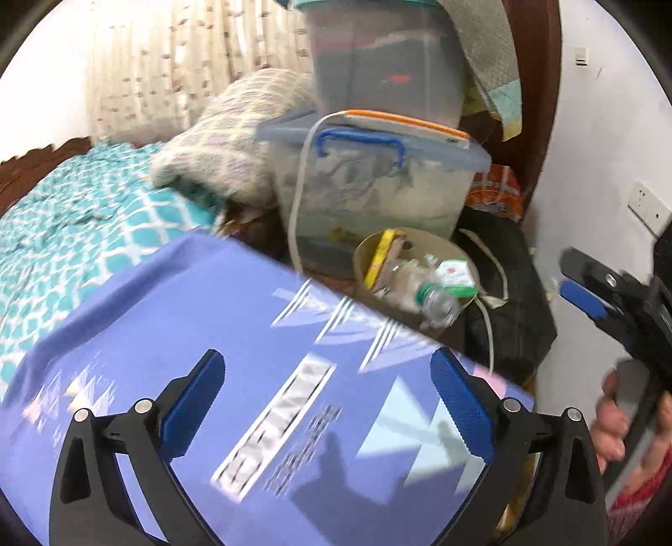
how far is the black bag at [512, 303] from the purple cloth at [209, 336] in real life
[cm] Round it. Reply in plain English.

Straight-line distance, the purple cloth at [209, 336] to the black bag at [512, 303]: 74 cm.

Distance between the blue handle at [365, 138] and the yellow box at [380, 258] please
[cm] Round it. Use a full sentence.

The distance separating the blue handle at [365, 138] and the yellow box at [380, 258] is roughly 21 cm.

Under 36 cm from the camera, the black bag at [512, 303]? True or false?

False.

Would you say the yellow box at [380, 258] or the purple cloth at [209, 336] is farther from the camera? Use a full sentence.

Between the yellow box at [380, 258] and the purple cloth at [209, 336], the greater distance from the camera belongs to the yellow box.

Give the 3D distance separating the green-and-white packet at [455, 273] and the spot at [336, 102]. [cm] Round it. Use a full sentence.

The estimated distance from the spot at [336, 102] to the green-and-white packet at [455, 273] is 40 cm.

